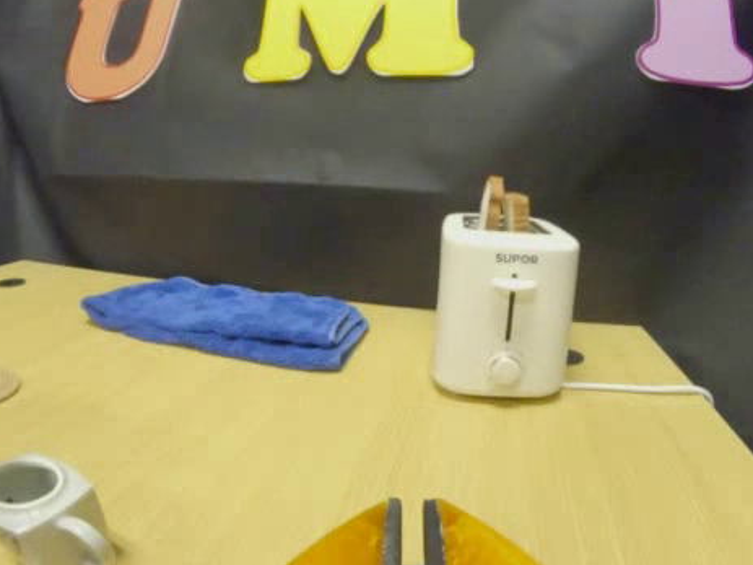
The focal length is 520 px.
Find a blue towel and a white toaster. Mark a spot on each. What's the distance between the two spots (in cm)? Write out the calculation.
Blue towel: at (267, 328), depth ~ 56.4 cm
White toaster: at (506, 271), depth ~ 44.5 cm
Gap across the image ~ 25.7 cm
Depth gap = 56.4 - 44.5 = 11.9 cm
Total distance = sqrt(gap across the image**2 + depth gap**2) = sqrt(25.7**2 + 11.9**2) = 28.3 cm
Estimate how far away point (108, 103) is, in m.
0.786
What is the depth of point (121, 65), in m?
0.771
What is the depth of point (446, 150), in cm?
67.2
